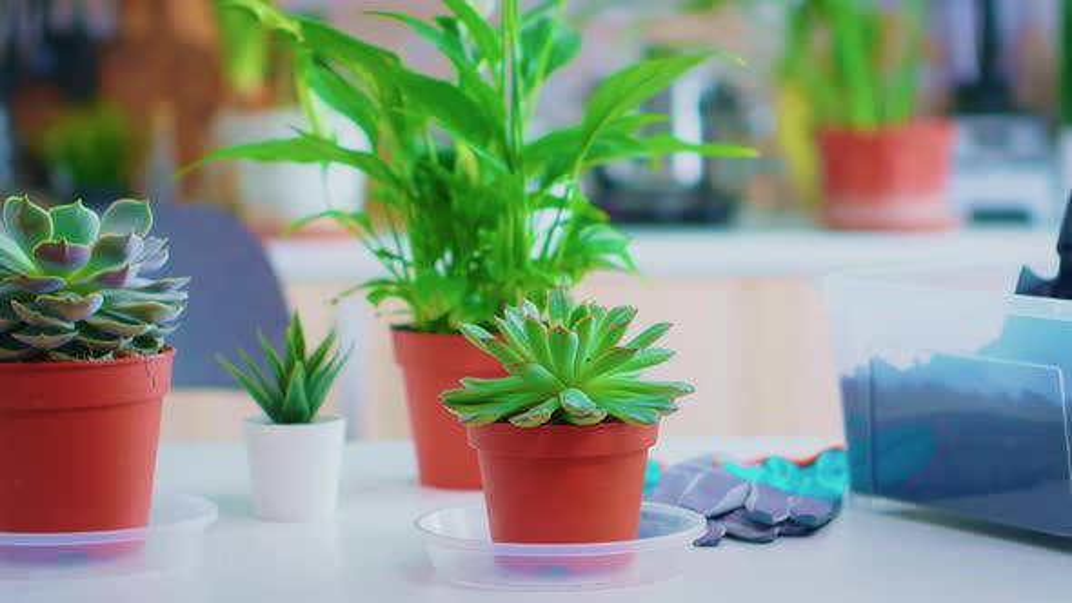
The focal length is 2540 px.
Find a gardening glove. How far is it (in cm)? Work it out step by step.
Position in the image: (756, 494)
Opposite edges: (649, 496), (842, 491)
Size in pixels = sqrt((842 - 649)^2 + (496 - 491)^2) = 193 px
Real size: about 10.8 cm
Depth = focal length * real size / size in pixels = 2540 * 10.8 / 193 = 142.1 cm
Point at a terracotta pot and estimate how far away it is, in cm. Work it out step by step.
Position in the image: (562, 482)
Opposite edges: (484, 482), (642, 480)
Size in pixels = sqrt((642 - 484)^2 + (482 - 480)^2) = 158 px
Real size: about 7.8 cm
Depth = focal length * real size / size in pixels = 2540 * 7.8 / 158 = 125.4 cm
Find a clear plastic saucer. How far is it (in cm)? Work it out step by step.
Position in the image: (558, 562)
Opposite edges: (427, 551), (689, 551)
Size in pixels = 689 - 427 = 262 px
Real size: about 12.9 cm
Depth = focal length * real size / size in pixels = 2540 * 12.9 / 262 = 125.1 cm
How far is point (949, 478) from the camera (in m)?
1.411
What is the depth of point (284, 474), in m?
1.424
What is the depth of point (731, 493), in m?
1.408
